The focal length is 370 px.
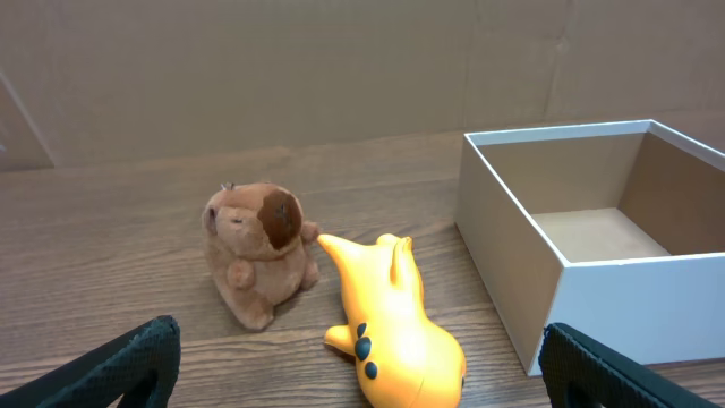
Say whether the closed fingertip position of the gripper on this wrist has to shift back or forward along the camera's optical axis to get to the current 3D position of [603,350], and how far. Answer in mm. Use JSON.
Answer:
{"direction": "back", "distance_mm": 20}

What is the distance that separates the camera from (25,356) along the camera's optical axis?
289 millimetres

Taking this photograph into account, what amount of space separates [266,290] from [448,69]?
0.443 metres

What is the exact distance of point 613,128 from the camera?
0.348 meters

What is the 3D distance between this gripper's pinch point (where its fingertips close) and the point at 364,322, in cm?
14.5

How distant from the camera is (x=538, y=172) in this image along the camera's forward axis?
1.220 ft

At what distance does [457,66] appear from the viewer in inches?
22.18

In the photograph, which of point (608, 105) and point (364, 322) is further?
point (608, 105)

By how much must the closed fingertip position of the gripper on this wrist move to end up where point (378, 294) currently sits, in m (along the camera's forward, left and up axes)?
(0.147, -0.011, -0.024)

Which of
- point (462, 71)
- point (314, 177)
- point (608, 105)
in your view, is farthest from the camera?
point (608, 105)

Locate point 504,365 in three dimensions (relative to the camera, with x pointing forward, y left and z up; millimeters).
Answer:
(260, -100, -114)

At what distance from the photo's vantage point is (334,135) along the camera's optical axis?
60.2 centimetres

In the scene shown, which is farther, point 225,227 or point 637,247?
point 637,247

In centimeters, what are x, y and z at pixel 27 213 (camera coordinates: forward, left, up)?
(47.3, 43.6, -1.0)

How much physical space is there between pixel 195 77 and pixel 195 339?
390 mm

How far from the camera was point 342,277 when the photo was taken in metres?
0.274

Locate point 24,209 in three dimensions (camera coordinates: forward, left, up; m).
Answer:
(0.485, 0.452, -0.005)

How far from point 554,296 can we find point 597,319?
37mm

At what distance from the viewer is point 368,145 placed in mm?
590

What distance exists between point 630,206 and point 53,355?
54.8 centimetres

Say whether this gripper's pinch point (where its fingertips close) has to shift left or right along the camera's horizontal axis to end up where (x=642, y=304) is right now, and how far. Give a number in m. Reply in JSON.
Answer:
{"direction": "right", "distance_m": 0.163}

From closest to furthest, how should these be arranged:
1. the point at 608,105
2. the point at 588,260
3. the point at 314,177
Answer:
the point at 588,260 < the point at 314,177 < the point at 608,105

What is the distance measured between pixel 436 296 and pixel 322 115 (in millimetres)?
368

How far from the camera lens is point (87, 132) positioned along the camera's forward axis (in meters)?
0.557

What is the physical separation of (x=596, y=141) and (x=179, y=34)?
1.722 feet

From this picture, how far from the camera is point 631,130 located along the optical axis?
35.1 cm
